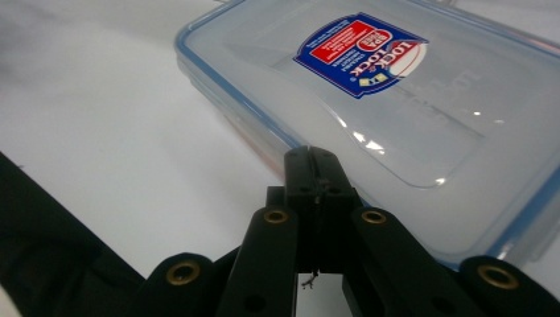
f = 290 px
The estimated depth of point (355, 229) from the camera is 6.8cm.
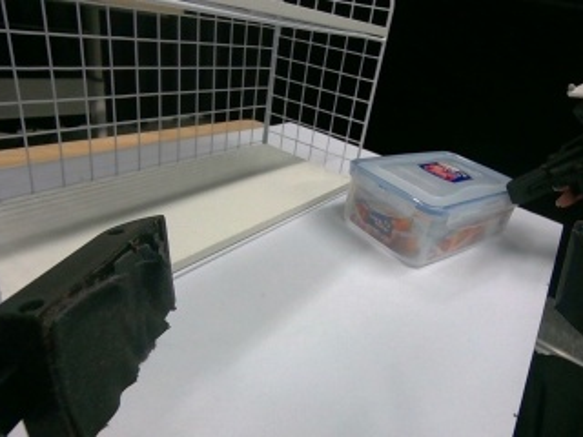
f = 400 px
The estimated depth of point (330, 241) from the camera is 39.4cm.
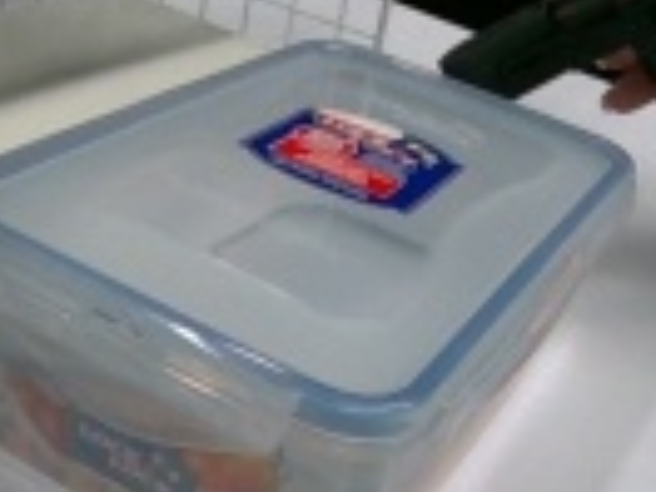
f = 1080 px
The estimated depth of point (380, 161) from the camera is 29.4cm.
